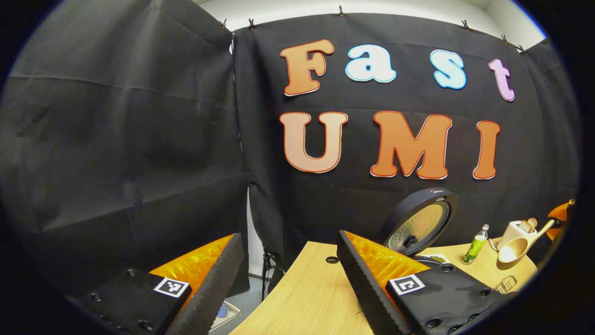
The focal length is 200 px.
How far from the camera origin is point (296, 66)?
865 millimetres

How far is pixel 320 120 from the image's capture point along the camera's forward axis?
0.88 meters

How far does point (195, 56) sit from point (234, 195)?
2.592ft

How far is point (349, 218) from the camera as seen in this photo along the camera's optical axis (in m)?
0.92

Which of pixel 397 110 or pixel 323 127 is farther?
pixel 323 127

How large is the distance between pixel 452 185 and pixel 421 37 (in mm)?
823

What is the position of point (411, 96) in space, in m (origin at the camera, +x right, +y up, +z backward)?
(0.512, 0.340, -0.706)

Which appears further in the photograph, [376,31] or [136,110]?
[376,31]

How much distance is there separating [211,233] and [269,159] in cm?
53.9

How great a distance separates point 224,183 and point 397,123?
0.84m

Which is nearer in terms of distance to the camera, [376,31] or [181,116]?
[181,116]

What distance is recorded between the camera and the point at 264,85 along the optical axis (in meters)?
0.97

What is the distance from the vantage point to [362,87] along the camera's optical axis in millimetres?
781

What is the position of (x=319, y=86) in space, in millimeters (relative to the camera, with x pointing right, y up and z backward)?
(107, 432, -851)

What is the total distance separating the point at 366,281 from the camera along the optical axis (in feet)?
0.29

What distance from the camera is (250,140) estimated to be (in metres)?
1.03

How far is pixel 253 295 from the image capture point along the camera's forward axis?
4.082 ft

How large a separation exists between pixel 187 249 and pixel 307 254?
51.1cm

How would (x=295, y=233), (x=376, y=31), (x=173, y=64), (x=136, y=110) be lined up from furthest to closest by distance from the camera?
(x=295, y=233), (x=376, y=31), (x=173, y=64), (x=136, y=110)

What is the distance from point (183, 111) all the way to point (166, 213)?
1.392 feet

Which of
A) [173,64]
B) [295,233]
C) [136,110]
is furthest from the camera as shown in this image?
[295,233]

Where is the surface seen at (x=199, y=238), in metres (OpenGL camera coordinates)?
(-0.393, -0.342, -0.688)

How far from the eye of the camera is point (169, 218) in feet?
1.77
